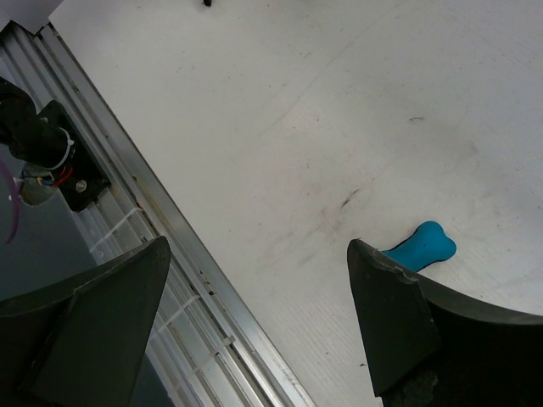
**Question:** Order the spot at <203, 203> and the spot at <21, 334> by distance to the camera: which is closest?
**Answer:** The spot at <21, 334>

**Question:** From this vantage point, how far off is the spot at <458, 203>? Use centimeters.
**Answer:** 32.6 cm

**Question:** Calculate the distance from the spot at <21, 334> to the spot at <249, 155>. Use centimeters.
**Answer:** 35.9 cm

**Question:** I want to know how far the spot at <198, 256> is from the camera. Use centimeters.
**Answer:** 40.9 cm

**Question:** What's the depth of the spot at <249, 155> in this frame? Use centimeters.
**Answer:** 41.0 cm

**Question:** what is distance of the spot at <128, 339> to the camera
Use centimeters.
**Answer:** 10.8 cm

**Question:** If you measured straight from the spot at <503, 315> to the spot at <128, 339> with a ruler, what would you get? Use centimeters.
**Answer:** 10.5 cm

**Question:** Is the spot at <503, 315> at less than 3 cm from the camera? Write 1 for yes and 0 for no.
**Answer:** 0

